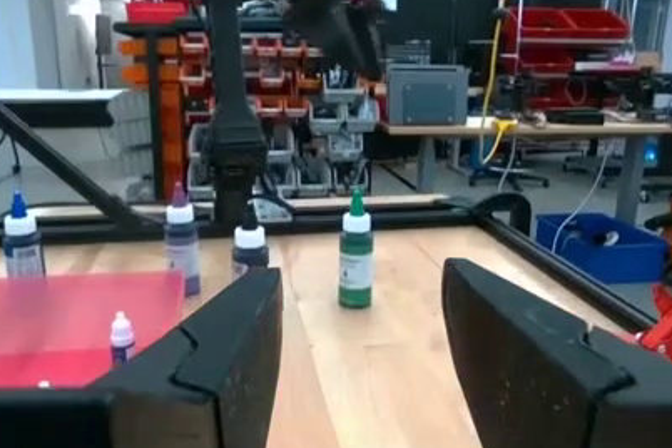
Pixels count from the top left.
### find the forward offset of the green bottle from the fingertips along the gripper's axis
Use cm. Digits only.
38.1

